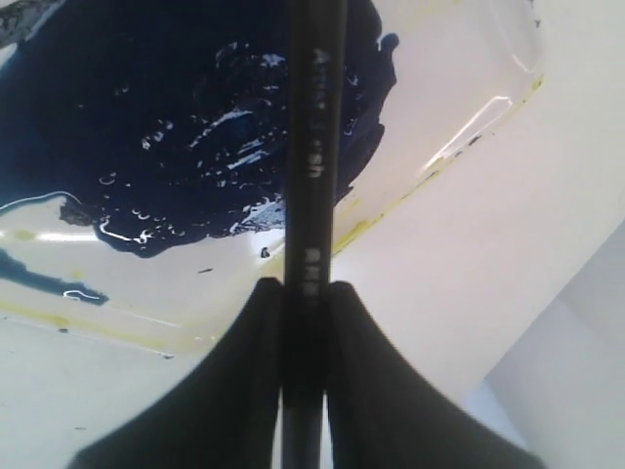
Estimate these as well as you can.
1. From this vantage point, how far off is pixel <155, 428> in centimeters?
6.3 cm, roughly.
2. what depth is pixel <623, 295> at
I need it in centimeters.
I'd say 47.5 cm.
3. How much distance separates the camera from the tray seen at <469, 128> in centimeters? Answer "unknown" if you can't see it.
Around 25.6 cm.
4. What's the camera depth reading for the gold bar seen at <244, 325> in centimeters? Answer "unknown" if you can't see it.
unknown
